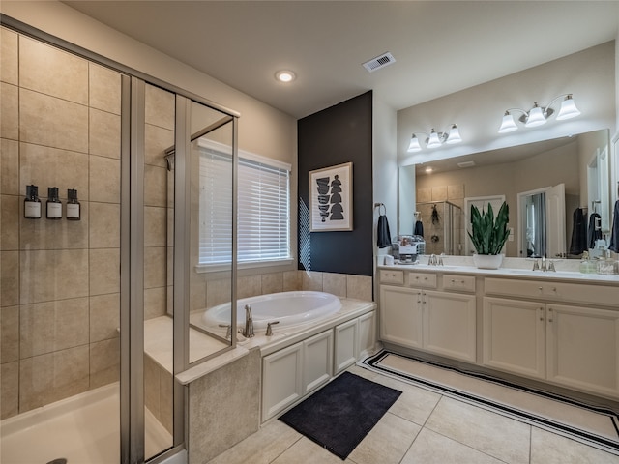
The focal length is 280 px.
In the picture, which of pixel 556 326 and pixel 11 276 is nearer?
pixel 11 276

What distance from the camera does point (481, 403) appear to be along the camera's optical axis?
2010 mm

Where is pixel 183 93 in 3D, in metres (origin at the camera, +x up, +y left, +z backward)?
(0.79, 0.72, -1.56)

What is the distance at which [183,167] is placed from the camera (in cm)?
158

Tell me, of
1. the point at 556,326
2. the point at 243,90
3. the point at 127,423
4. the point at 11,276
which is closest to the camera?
the point at 127,423

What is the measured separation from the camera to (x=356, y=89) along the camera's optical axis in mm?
2906

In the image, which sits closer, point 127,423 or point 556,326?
point 127,423

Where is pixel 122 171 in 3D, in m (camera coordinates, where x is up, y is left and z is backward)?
(0.31, 0.96, -1.42)

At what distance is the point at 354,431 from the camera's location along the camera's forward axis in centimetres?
173

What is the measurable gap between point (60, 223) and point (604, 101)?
168 inches

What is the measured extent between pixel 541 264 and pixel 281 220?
2.64m

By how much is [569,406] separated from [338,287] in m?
2.02

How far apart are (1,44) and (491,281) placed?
3576 mm

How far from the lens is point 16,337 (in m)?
1.67

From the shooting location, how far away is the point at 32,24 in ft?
5.69

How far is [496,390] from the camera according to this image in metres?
2.19

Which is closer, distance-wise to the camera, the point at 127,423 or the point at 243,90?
the point at 127,423

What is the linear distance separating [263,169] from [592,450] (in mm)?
3334

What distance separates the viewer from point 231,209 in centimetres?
192

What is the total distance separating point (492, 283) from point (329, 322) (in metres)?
1.42

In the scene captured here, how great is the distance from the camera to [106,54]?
201 cm

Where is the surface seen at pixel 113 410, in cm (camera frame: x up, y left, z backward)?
(-102, 112, -157)

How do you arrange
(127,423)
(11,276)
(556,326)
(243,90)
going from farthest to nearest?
(243,90) > (556,326) > (11,276) > (127,423)
